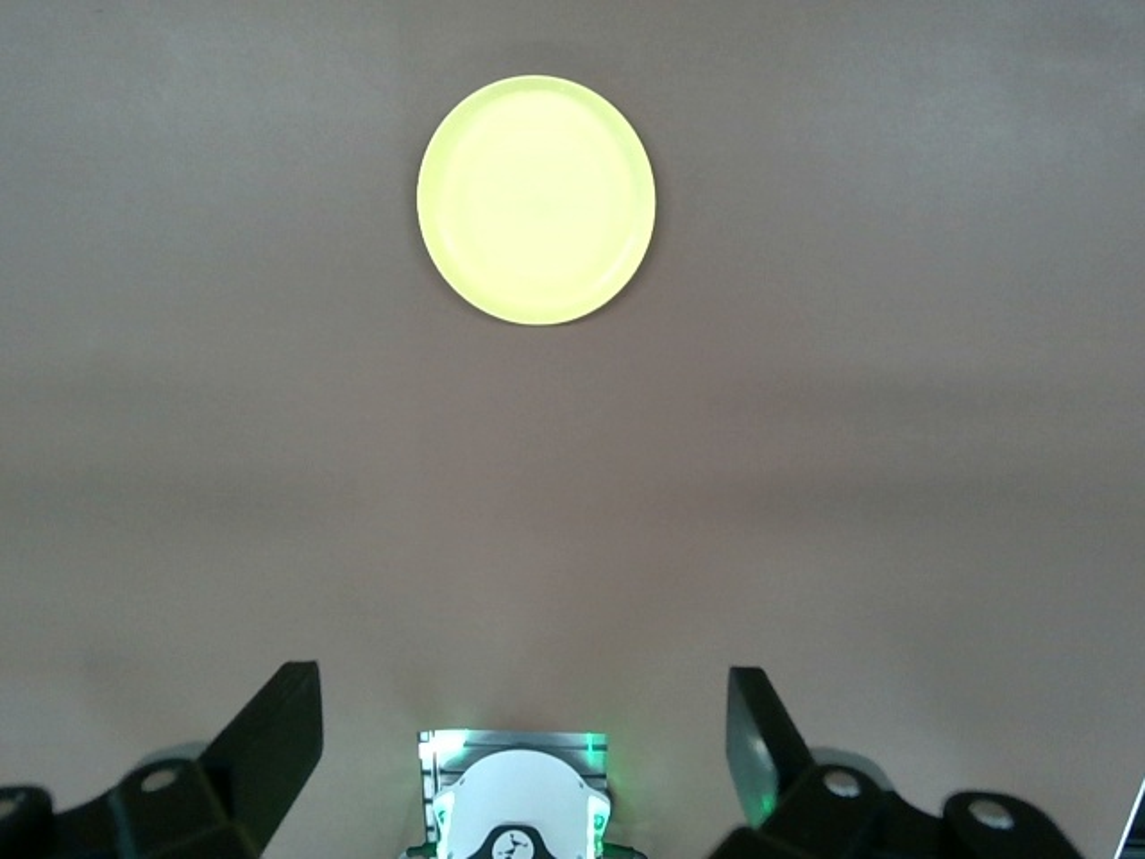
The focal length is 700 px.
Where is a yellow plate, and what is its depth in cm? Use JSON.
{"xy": [534, 179], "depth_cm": 54.3}
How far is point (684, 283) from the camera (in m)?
0.568
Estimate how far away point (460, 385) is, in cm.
59.7
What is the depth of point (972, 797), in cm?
9.9
